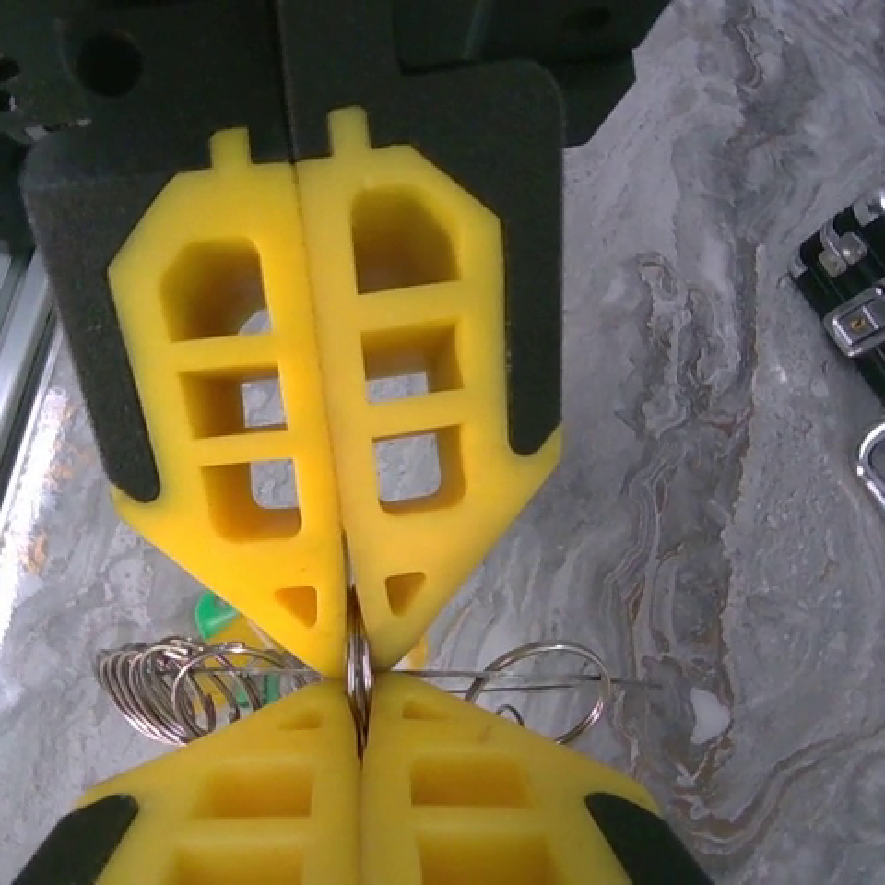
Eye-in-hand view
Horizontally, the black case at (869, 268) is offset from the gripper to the right.
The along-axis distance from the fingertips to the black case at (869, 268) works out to 26.8 cm.
